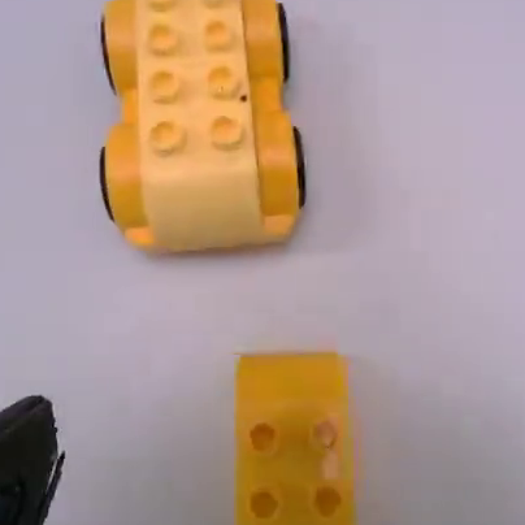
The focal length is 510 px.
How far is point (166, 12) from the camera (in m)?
0.152
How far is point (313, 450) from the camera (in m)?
0.129
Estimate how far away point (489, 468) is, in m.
0.157
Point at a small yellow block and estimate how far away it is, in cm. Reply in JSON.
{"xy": [294, 393], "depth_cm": 13.6}
